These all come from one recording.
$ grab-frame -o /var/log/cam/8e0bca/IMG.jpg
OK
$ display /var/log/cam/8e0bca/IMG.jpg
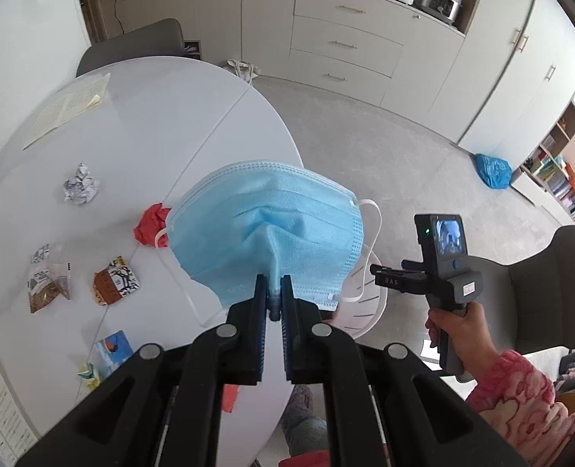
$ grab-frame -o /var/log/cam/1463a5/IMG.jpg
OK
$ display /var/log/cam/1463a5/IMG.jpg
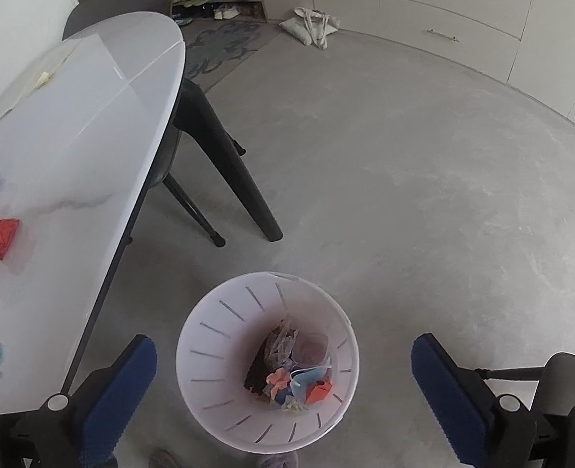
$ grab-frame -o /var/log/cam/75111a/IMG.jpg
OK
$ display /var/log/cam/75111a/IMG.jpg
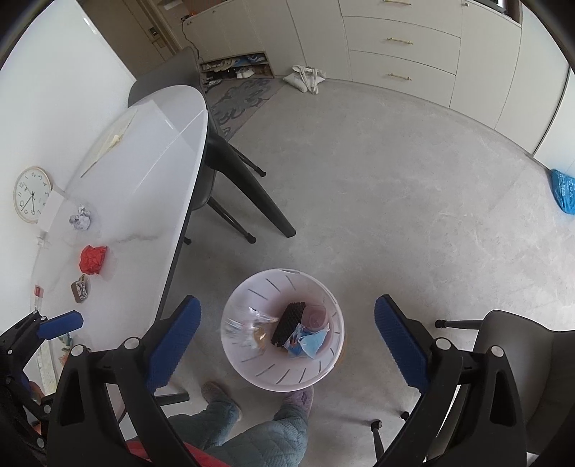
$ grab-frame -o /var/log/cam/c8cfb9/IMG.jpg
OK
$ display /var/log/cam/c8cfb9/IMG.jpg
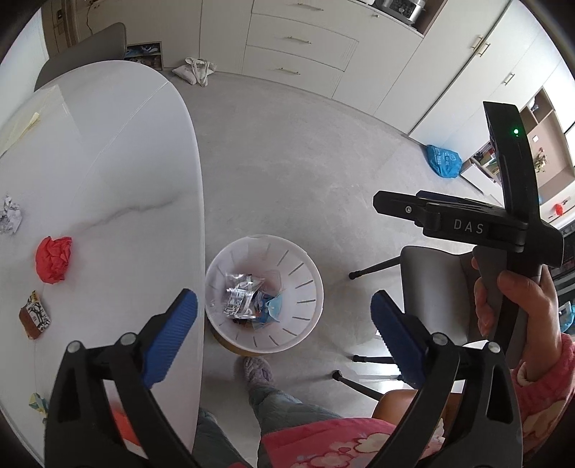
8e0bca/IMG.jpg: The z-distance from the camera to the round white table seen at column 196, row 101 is 43 centimetres.
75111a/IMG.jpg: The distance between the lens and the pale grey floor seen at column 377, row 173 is 110 centimetres.
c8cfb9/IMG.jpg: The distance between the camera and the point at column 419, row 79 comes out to 117 centimetres.
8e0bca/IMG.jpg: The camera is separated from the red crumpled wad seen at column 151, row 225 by 26 centimetres.
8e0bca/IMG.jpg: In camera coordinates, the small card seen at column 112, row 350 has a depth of 19 centimetres.
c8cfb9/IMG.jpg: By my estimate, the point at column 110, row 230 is 21 centimetres from the camera.
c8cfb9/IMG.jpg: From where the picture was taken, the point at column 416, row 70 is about 111 centimetres away.
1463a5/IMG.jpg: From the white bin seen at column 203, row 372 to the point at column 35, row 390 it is 29 centimetres.
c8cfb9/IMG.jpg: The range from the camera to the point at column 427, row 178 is 161 centimetres.
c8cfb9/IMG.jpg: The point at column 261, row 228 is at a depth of 109 centimetres.
